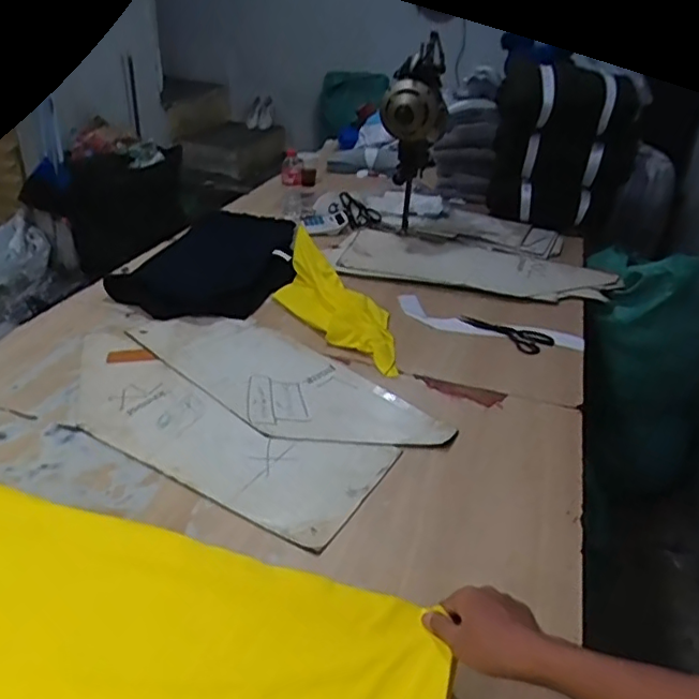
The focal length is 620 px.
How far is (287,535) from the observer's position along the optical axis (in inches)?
35.18

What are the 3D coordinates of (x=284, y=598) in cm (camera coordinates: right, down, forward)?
(-7.1, 27.3, 67.9)

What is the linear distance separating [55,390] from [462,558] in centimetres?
78.1

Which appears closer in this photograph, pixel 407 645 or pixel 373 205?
pixel 407 645

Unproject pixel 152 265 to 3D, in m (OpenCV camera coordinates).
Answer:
(-0.510, -0.218, 1.607)

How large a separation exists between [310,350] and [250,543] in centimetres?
49.2

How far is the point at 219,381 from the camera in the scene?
1.19m

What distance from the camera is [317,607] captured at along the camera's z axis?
2.192 feet

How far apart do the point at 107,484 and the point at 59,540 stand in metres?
0.23

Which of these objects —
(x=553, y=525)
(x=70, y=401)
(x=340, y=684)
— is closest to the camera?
(x=340, y=684)

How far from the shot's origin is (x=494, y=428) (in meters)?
1.09

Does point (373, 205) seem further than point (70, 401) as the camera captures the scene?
Yes

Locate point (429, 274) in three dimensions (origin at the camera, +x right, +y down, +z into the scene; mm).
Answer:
(211, -197, 1638)

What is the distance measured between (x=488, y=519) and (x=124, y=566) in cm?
51.8

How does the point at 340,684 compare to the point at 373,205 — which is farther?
the point at 373,205

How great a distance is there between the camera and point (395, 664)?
2.079 ft

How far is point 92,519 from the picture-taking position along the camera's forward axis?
76.6 centimetres

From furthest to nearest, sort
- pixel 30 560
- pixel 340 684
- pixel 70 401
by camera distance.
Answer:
pixel 70 401
pixel 30 560
pixel 340 684

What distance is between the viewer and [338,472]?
3.318 feet

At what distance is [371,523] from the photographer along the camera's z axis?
92.3 centimetres

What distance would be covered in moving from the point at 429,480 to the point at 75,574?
522mm

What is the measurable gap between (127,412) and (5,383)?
9.48 inches

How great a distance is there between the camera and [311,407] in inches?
44.62
